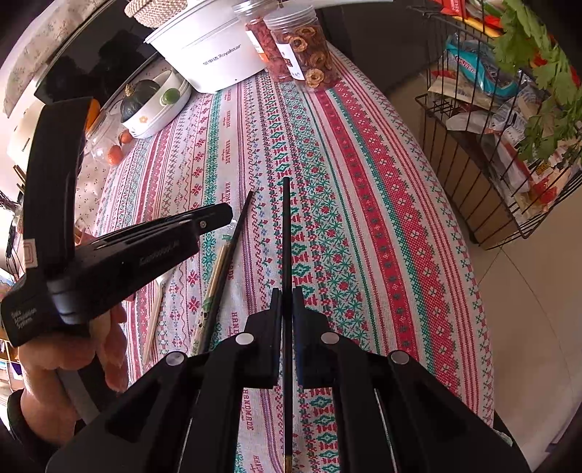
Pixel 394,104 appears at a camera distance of 523 millimetres.
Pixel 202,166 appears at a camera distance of 273 millimetres.
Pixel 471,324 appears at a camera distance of 113 millimetres.
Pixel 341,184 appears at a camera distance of 191 millimetres.
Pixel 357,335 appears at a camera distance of 144 millimetres.
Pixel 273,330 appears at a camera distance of 84 millimetres.
